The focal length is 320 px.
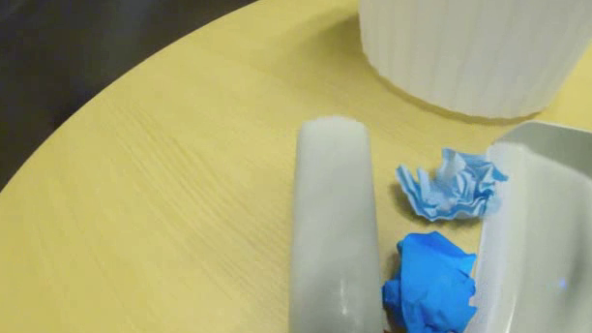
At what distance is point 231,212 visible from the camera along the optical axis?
0.180 meters

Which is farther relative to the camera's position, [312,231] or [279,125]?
[279,125]

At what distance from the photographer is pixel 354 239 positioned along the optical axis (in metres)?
0.113

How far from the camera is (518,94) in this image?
0.165m

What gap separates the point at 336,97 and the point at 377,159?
0.227ft

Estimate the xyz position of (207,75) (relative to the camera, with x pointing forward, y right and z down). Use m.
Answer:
(0.270, -0.083, -0.097)

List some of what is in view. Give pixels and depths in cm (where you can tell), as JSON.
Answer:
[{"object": "light blue wad", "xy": [451, 185], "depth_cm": 14.7}, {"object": "dark blue wad", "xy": [431, 290]}, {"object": "broom", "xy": [334, 229], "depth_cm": 11.6}]

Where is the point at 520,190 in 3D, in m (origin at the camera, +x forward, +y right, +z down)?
(0.164, 0.147, 0.014)

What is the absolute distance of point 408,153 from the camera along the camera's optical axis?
0.617 feet

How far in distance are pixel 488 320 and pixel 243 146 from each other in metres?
0.196

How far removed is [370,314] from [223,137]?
0.544 ft

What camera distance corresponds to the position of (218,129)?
22.4 cm

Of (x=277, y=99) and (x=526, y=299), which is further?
(x=277, y=99)

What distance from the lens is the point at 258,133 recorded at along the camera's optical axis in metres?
0.215

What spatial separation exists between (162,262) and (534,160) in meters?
0.262

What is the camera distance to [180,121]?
0.776 ft

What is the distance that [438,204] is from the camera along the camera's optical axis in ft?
0.489

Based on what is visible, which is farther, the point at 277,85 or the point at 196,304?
the point at 277,85
